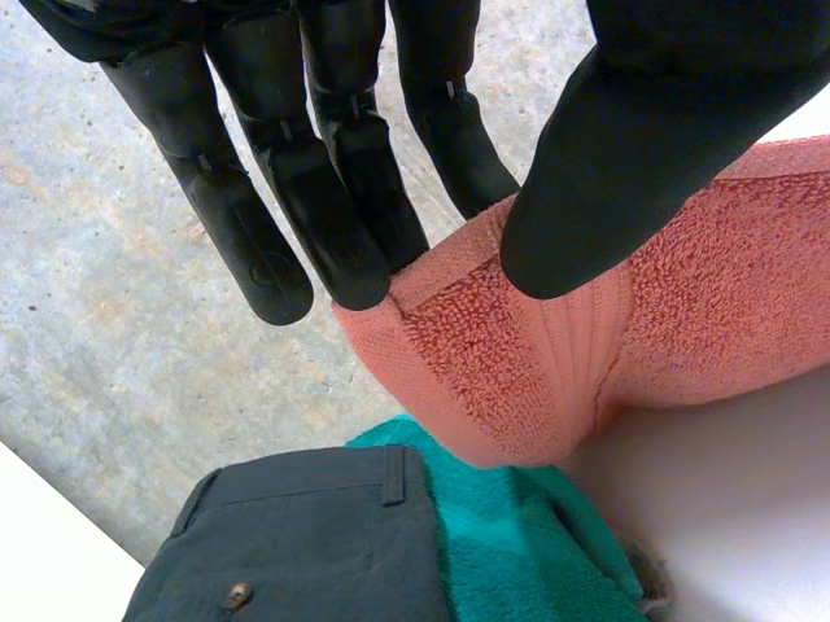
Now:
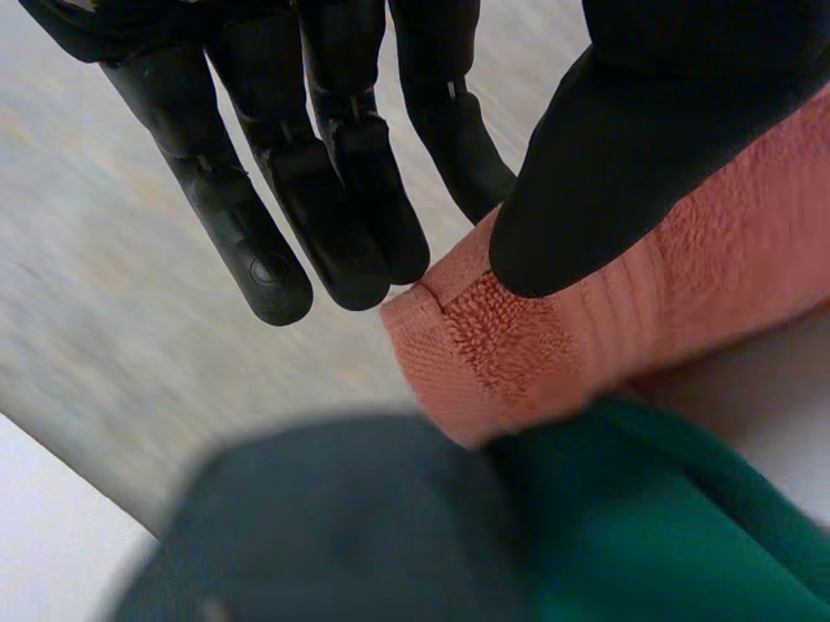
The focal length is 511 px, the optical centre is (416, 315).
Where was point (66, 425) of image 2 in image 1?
[54, 449]
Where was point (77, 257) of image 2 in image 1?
[76, 297]
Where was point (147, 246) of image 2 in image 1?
[142, 291]
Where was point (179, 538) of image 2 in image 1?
[203, 539]
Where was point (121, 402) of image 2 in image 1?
[108, 429]
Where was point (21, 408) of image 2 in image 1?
[12, 433]
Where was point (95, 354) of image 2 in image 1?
[87, 385]
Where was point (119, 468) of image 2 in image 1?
[102, 489]
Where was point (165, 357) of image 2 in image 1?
[152, 389]
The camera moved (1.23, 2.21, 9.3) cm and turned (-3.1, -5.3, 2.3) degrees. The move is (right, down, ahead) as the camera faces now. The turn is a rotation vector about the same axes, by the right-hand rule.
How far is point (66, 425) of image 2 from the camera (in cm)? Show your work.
In image 1: (54, 449)
Lens distortion: small
With the camera's turn undone = (54, 449) rotated by (3.1, 5.3, -2.3) degrees = (129, 426)
Parallax in x = 129 - 66 = 63 px
Pixels from centre = 129 - 416 = -287 px
Depth = (focal length * move right - pixels from centre * move ahead) / parallax = (511 * 1.23 - (-287) * 9.3) / 63 = (628.53 - (-2669.1)) / 63 = 3297.63 / 63 = 52.3 cm
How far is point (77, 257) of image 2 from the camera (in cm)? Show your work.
In image 1: (76, 297)
Lens distortion: small
With the camera's turn undone = (76, 297) rotated by (3.1, 5.3, -2.3) degrees = (139, 283)
Parallax in x = 139 - 77 = 62 px
Pixels from centre = 139 - 416 = -277 px
Depth = (focal length * move right - pixels from centre * move ahead) / parallax = (511 * 1.23 - (-277) * 9.3) / 62 = (628.53 - (-2576.1)) / 62 = 3204.63 / 62 = 51.7 cm
